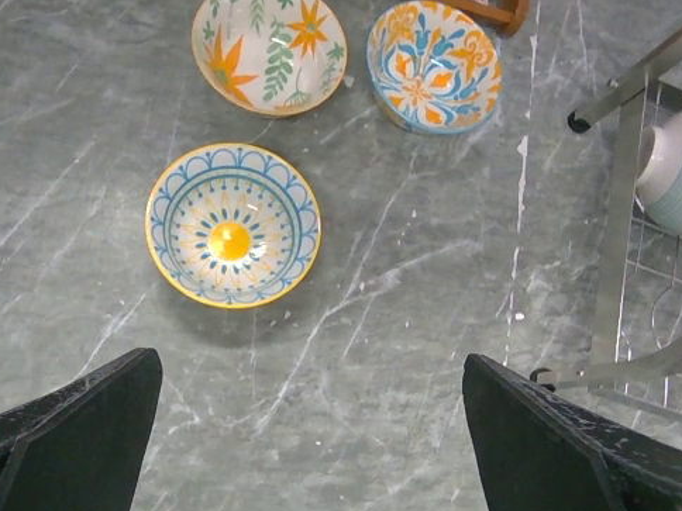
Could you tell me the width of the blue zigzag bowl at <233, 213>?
123mm
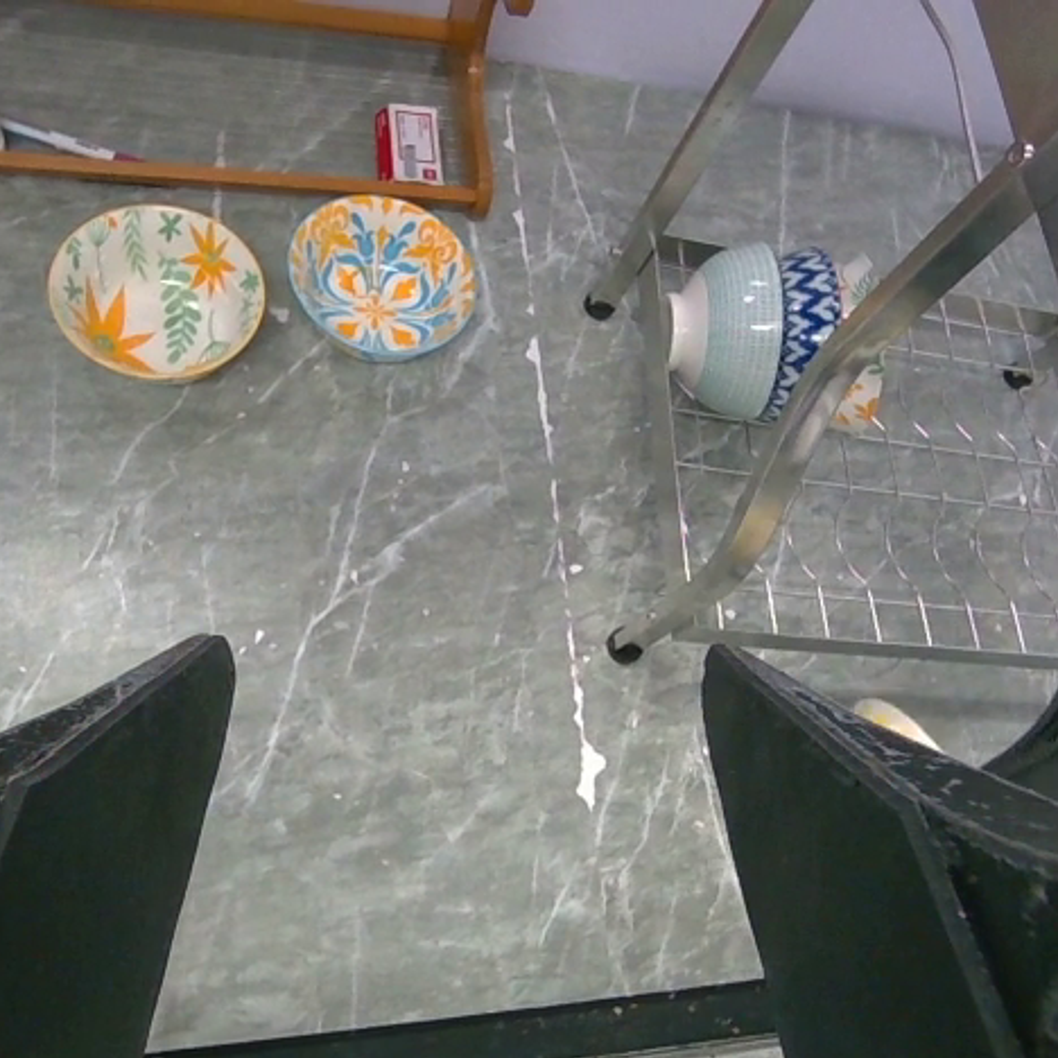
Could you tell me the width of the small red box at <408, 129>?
43mm
